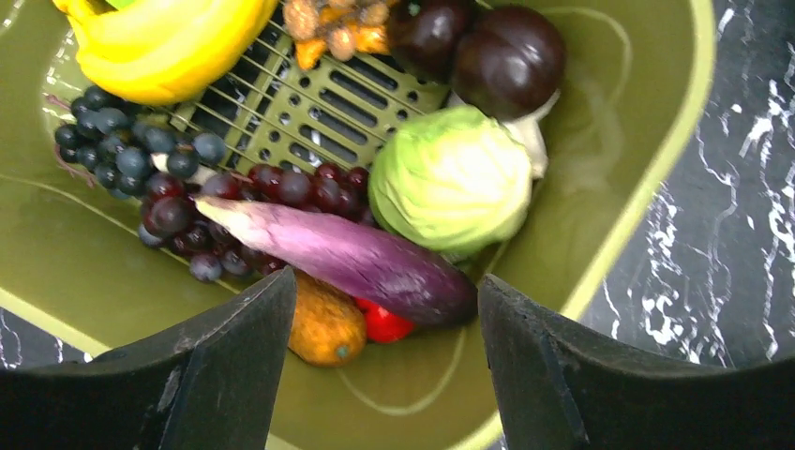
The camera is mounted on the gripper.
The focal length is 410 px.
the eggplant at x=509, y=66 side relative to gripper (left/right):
Right
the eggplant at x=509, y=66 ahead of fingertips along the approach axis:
12.5 cm
